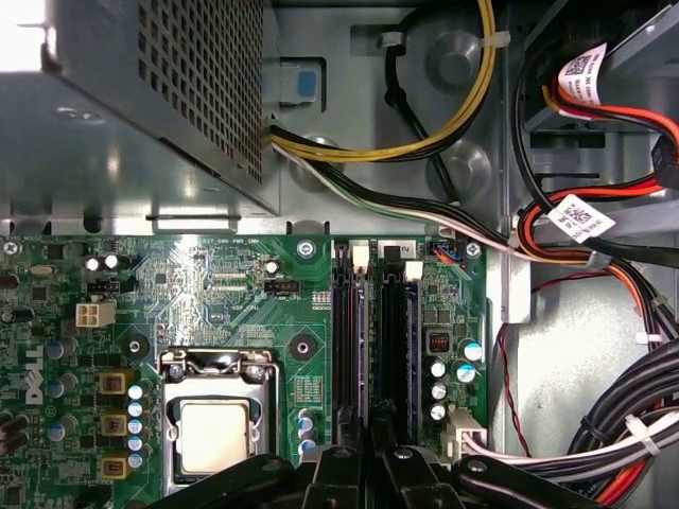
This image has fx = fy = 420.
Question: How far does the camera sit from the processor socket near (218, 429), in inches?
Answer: It's about 7.0in away.

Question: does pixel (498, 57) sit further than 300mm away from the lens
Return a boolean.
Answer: false

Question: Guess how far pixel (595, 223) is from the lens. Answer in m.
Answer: Looks like 0.109m.

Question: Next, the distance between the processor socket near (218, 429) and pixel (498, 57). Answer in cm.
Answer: It comes to 20.7cm.

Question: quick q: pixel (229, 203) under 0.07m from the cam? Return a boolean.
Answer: false

